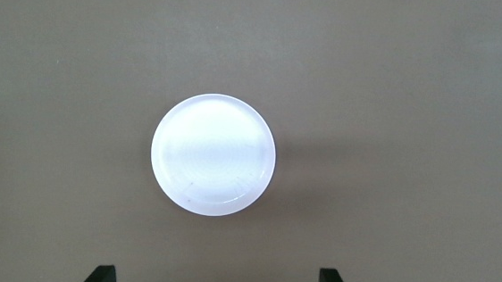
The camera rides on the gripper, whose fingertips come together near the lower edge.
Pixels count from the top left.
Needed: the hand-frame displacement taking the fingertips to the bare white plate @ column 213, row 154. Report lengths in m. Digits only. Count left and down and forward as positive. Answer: (0.032, -0.011, 0.364)
